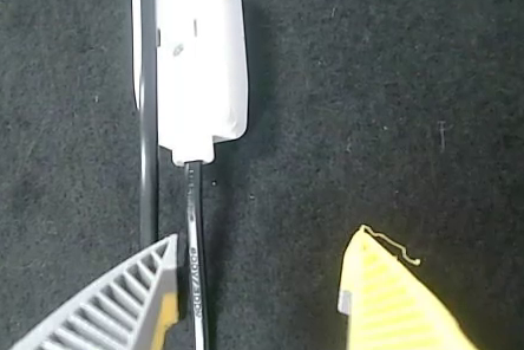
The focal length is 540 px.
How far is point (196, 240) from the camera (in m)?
0.152
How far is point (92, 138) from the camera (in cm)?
18.2
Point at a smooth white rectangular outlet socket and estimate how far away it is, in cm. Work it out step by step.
Location: (202, 67)
Endpoints: (157, 64), (245, 63)
Span in pixels = √((245 − 157)² + (64 − 63)²) = 88 px
Physical span ≈ 2.6 cm
Depth = focal length × physical span ÷ span in pixels = 540 × 2.6 ÷ 88 = 16.0 cm
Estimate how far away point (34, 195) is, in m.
0.186
